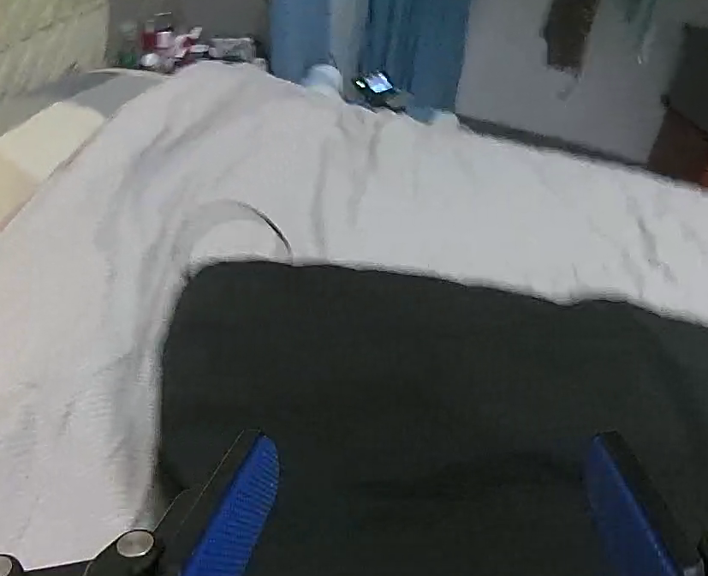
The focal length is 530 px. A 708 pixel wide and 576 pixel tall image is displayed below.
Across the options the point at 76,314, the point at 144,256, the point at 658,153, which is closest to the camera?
the point at 76,314

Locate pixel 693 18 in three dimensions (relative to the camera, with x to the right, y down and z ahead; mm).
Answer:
(1432, -1206, 1738)

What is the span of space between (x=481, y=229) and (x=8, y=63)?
2.784 feet

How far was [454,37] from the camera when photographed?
1985 millimetres

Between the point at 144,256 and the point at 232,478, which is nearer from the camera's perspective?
the point at 232,478

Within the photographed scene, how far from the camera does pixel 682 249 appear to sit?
0.687 metres

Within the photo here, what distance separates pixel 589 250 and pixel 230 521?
2.175ft

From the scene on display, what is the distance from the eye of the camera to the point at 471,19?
1.999 m

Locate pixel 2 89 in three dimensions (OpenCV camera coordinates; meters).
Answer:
(-0.629, -0.341, 0.731)

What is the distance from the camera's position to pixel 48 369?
15.22 inches

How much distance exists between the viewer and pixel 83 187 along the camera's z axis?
52.3 cm

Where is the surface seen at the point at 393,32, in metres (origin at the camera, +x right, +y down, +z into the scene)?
(0.133, -1.041, 1.979)

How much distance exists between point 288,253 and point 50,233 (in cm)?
26.5

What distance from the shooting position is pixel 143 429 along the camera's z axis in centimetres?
38.1

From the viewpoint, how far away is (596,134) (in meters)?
2.233

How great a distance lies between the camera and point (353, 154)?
2.576 ft

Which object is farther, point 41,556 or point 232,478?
point 41,556

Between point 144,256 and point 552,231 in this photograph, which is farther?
point 552,231

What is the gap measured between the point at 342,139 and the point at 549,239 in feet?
1.191

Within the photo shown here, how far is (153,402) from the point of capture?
1.360 feet

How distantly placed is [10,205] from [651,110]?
2.481 meters

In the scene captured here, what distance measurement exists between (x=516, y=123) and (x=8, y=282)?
7.396ft

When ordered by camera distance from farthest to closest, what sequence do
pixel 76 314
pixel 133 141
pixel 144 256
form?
pixel 133 141 > pixel 144 256 > pixel 76 314
